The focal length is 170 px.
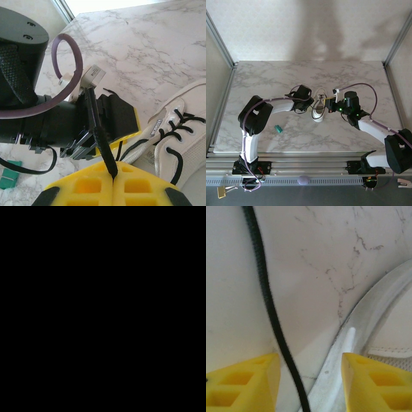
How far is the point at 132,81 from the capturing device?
0.343 metres

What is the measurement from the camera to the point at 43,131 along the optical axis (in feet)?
0.569

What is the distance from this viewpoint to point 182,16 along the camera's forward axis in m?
0.394

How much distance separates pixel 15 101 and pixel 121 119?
4.19 inches

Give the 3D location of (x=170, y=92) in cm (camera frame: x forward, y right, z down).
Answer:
(28.5, 11.5, -1.8)

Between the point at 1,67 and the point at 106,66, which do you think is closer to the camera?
the point at 1,67

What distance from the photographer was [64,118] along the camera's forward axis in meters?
0.186

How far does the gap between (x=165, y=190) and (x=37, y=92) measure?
1.600 ft

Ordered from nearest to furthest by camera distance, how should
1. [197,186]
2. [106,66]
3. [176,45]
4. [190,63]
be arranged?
[197,186]
[190,63]
[176,45]
[106,66]

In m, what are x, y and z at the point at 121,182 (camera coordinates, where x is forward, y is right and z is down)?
(0.068, 0.007, 0.032)

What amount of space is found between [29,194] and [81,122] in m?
0.204

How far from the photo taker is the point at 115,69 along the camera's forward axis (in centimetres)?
39.2

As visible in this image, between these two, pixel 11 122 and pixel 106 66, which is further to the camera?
pixel 106 66

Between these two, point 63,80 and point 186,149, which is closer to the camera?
point 186,149

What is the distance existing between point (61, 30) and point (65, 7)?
0.099m

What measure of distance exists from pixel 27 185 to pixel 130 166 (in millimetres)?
296

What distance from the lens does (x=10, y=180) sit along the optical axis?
0.322 metres

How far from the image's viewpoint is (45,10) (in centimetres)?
73.1

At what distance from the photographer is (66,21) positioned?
79.9 centimetres

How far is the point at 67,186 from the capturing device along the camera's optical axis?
0.066 meters

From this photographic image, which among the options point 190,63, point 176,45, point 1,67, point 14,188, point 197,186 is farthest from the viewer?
point 176,45

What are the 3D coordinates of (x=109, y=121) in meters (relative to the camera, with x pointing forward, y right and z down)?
(0.188, 0.007, 0.020)

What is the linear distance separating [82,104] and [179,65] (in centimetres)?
21.3
